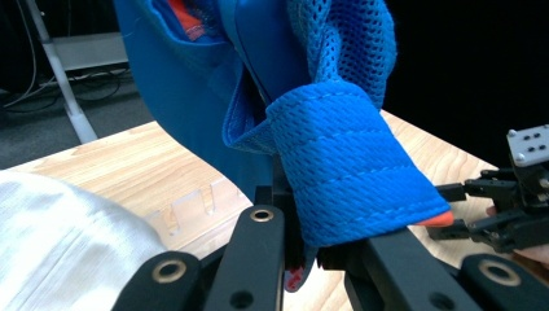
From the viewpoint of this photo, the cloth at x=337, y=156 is 7.0 centimetres away.
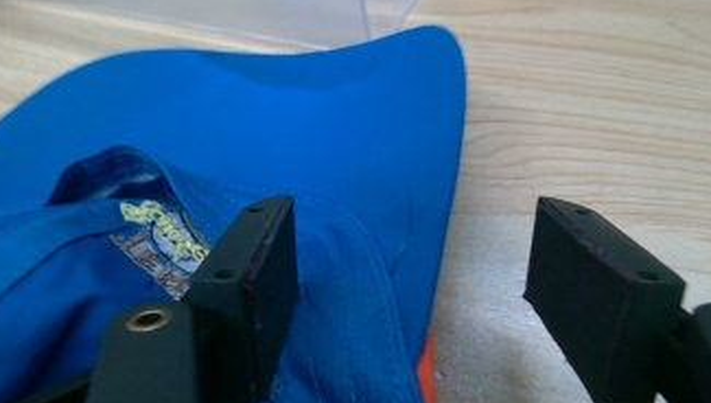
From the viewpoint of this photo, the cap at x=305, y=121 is 17.5 centimetres away.
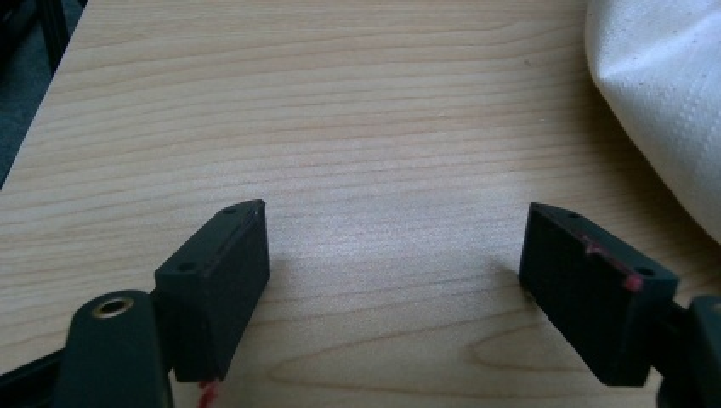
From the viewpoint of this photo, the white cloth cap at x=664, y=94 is 9.7 centimetres away.
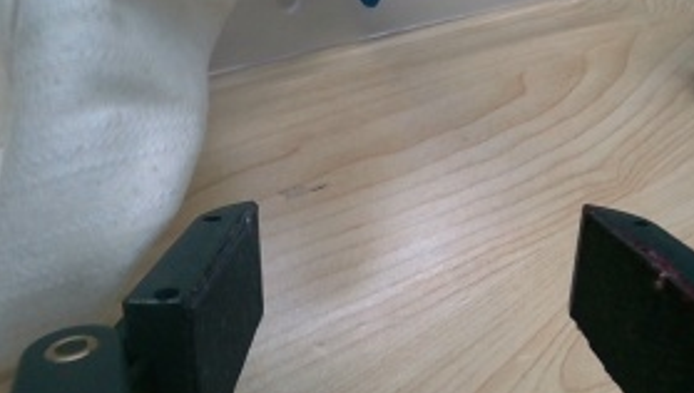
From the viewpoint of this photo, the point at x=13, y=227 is 8.6 centimetres away.
